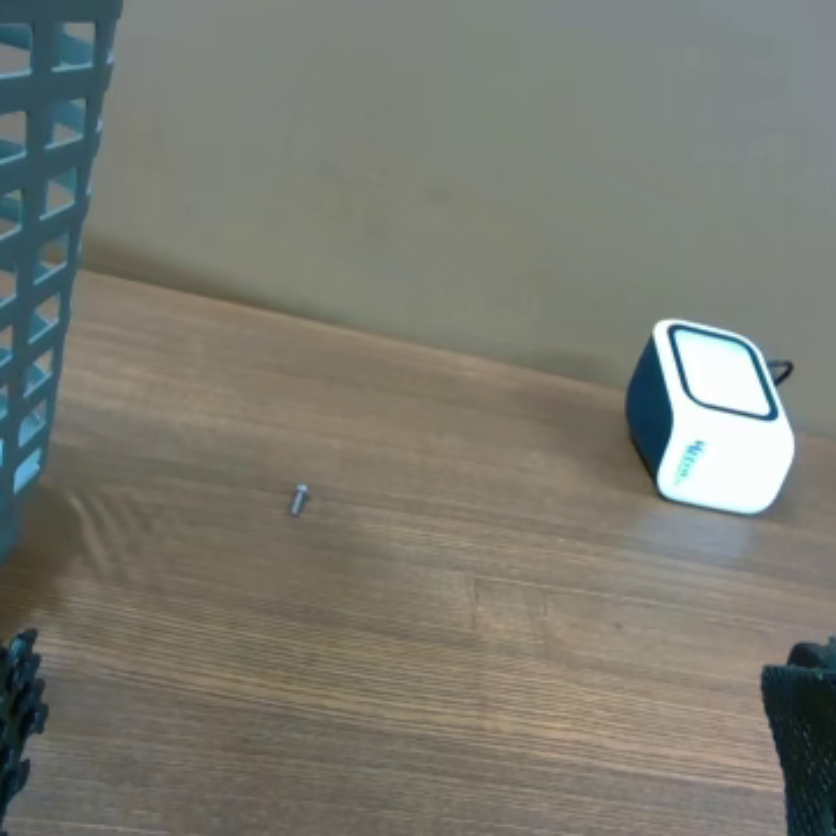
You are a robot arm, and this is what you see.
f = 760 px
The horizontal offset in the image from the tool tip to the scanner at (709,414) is 200 mm right.
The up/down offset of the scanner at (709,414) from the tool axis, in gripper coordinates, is 141 mm down.
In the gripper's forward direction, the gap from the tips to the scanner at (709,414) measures 373 mm.
